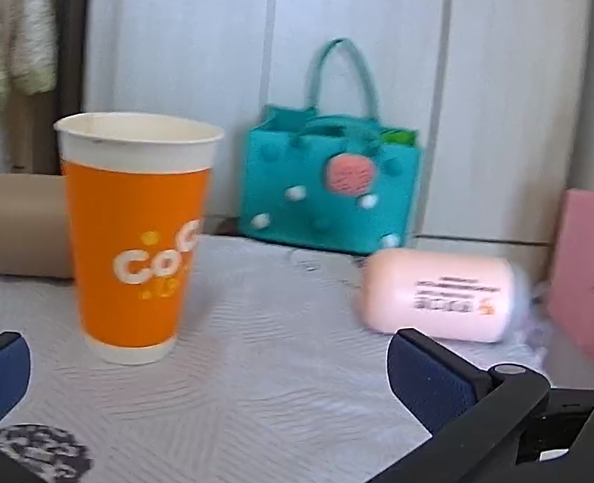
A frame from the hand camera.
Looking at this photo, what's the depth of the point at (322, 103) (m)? Around 1.065 metres.
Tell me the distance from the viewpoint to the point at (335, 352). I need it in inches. The camera is 14.3 inches from the point at (335, 352).
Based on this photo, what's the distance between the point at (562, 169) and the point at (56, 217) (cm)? That's roughly 111.8 centimetres.
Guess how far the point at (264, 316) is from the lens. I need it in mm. Depth: 393 millimetres.
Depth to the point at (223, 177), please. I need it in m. Roughly 1.103 metres from the viewpoint.
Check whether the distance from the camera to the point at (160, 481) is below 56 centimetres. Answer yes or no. Yes.
